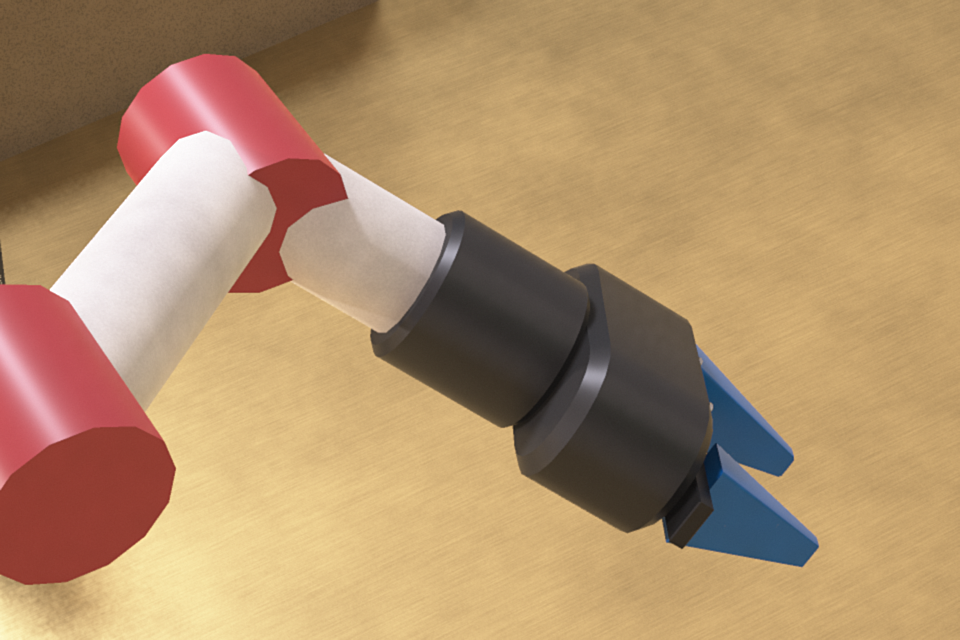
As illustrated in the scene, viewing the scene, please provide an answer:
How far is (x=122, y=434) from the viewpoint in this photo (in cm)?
67.6

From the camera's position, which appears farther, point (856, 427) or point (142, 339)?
point (856, 427)

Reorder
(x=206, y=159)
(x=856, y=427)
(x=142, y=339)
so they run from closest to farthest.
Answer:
(x=142, y=339) < (x=206, y=159) < (x=856, y=427)

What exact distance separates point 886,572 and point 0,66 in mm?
444

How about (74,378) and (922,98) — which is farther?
(922,98)

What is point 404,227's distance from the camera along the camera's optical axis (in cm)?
87.2

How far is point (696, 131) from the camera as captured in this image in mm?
1242

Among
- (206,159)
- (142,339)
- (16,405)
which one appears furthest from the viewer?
(206,159)

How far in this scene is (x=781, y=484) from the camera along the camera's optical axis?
3.560 ft

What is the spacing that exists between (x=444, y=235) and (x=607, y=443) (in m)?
0.088

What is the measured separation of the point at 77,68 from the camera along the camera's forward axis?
3.949ft

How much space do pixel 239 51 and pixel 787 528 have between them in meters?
0.473

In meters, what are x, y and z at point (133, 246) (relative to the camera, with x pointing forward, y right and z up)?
(0.765, -0.099, 0.021)

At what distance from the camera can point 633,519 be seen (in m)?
0.876

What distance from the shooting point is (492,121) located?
4.074ft

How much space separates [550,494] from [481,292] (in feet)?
0.734

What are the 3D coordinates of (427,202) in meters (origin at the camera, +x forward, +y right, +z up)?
(1.200, -0.024, 0.053)

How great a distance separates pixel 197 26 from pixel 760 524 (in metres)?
0.462

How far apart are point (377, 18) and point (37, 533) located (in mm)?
646

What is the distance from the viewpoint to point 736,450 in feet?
3.134

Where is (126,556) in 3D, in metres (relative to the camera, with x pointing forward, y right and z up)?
(1.044, -0.139, -0.093)

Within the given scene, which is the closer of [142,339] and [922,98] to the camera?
[142,339]

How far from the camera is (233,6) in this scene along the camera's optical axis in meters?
1.243
